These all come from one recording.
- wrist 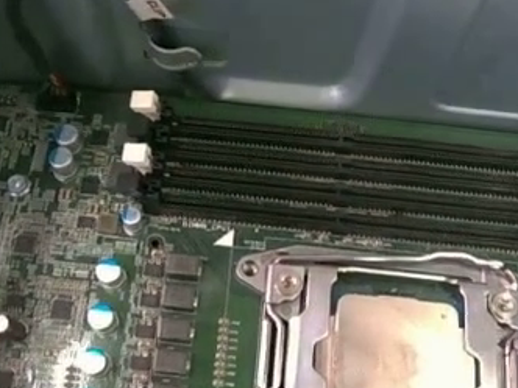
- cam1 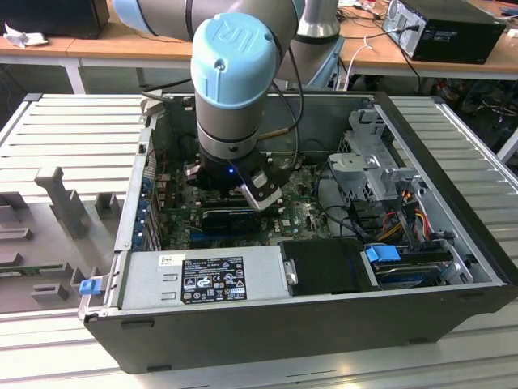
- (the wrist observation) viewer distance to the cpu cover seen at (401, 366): 186 mm.
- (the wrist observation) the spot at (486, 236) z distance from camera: 211 mm.
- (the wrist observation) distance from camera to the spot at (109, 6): 190 mm.
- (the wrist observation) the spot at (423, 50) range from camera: 199 mm.
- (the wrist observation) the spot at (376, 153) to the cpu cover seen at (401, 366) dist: 75 mm.
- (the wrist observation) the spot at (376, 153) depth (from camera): 221 mm.
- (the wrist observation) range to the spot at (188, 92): 228 mm.
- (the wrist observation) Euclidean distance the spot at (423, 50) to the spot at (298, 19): 40 mm.
